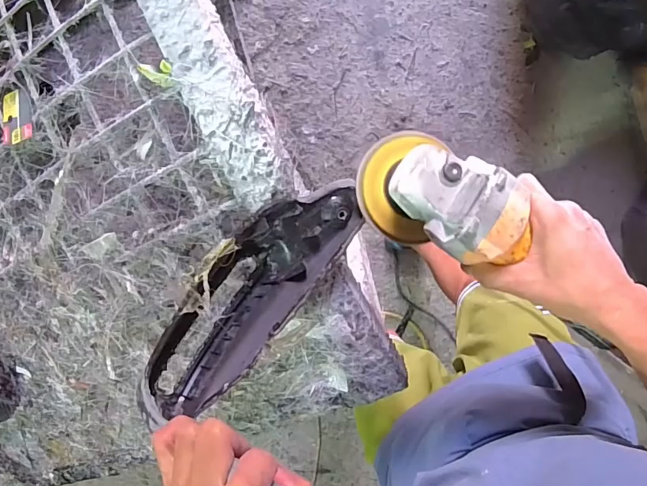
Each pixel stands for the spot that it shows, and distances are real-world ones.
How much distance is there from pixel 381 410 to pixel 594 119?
42.89 inches

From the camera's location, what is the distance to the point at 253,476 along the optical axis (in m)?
0.204

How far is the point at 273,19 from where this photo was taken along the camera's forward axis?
1124 millimetres

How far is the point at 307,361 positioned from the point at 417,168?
0.740 ft

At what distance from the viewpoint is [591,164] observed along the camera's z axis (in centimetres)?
128.4

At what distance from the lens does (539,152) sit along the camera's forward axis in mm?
1265

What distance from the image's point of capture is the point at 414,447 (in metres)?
0.539

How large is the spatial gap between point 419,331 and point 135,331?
1.066m

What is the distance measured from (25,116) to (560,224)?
1.598ft

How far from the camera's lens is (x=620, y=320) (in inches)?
11.49

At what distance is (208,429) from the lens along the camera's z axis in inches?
9.20

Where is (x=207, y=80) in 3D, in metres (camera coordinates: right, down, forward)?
(-0.097, -0.129, 0.369)

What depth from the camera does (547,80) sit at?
1196 mm

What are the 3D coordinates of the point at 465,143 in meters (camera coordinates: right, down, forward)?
(0.381, -0.268, 1.245)

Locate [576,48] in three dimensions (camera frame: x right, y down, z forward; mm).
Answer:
(672, -521, 1096)

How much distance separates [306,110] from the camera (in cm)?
120.4

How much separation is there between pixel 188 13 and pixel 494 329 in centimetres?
58.0
